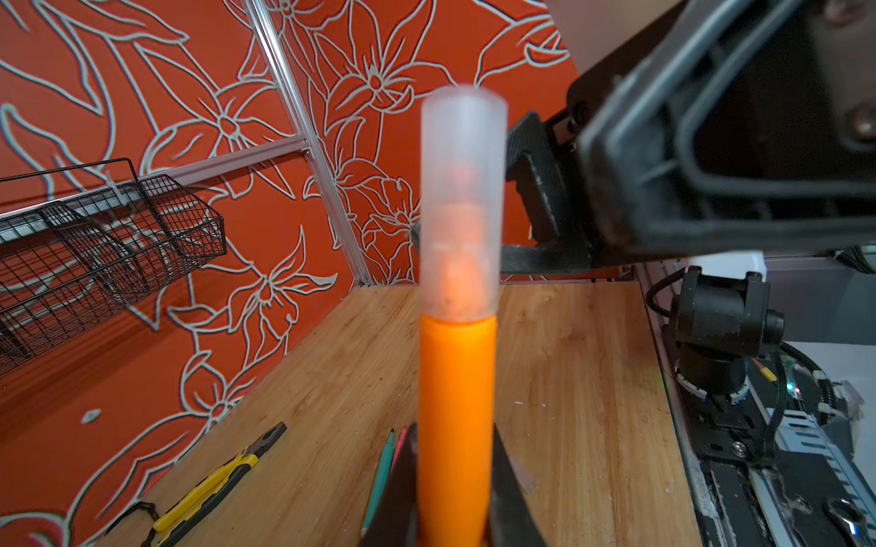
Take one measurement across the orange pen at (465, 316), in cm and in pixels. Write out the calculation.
Real span ~ 1.3 cm
Endpoints: (420, 316), (495, 317)
Span in pixels = sqrt((495 - 420)**2 + (317 - 316)**2) = 75 px
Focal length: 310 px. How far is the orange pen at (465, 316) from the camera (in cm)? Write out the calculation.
Distance = focal length * real span / span in pixels = 310 * 1.3 / 75 = 5.4 cm
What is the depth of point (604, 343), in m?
0.48
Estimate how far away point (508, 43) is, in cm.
56.0
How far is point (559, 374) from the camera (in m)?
0.46
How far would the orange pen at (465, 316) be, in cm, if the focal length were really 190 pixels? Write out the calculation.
Distance = focal length * real span / span in pixels = 190 * 1.3 / 75 = 3.3 cm
